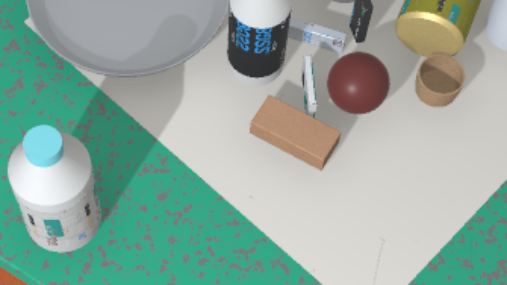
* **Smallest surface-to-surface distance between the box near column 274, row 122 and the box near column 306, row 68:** 0.4 cm
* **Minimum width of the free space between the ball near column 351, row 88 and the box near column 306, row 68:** 1.2 cm
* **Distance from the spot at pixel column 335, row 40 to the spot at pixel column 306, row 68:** 5.0 cm
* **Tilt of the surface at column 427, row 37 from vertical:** 0°
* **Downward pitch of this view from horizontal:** 62°
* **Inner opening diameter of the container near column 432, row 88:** 4.0 cm
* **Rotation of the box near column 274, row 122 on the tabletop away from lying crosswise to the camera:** 30°
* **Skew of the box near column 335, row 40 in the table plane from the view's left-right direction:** 19°
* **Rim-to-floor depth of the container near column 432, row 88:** 2.2 cm
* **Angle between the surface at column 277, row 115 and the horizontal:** 0°
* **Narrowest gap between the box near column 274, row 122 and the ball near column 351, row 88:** 2.1 cm
